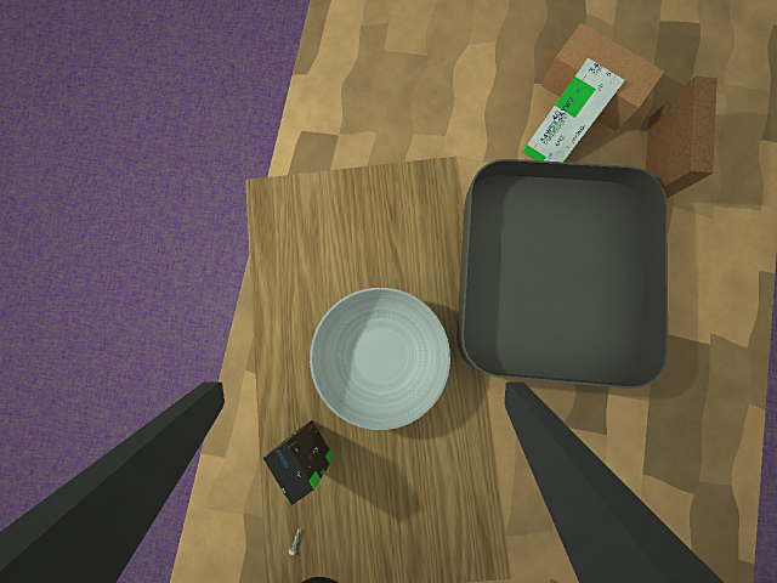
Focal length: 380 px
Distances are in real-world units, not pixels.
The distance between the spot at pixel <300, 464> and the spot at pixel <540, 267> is 40 centimeters.
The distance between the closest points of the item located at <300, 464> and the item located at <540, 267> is 22 centimeters.
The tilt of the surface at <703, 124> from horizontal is 0°.
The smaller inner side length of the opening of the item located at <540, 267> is 25 centimeters.
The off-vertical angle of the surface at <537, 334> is 90°.
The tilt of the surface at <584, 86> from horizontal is 29°.
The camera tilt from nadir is 8°.
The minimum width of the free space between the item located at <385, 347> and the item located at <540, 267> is 2 centimeters.
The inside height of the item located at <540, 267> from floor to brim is 4 centimeters.
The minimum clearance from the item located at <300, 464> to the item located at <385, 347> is 4 centimeters.
